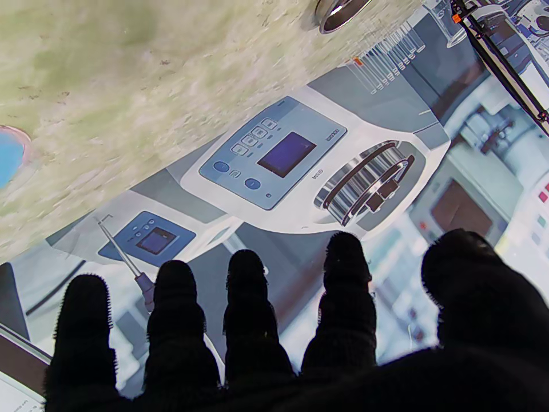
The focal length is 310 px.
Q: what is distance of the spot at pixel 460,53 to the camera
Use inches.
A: 44.0 in
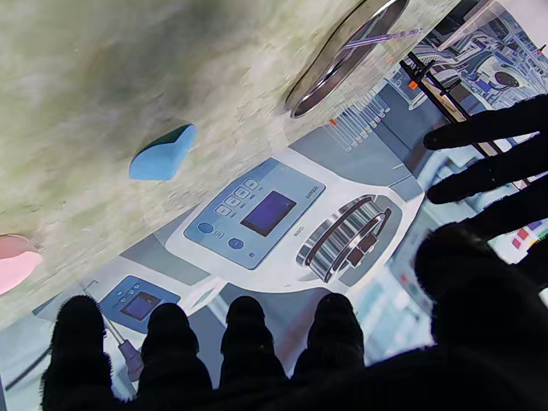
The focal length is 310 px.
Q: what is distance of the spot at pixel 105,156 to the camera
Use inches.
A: 8.7 in
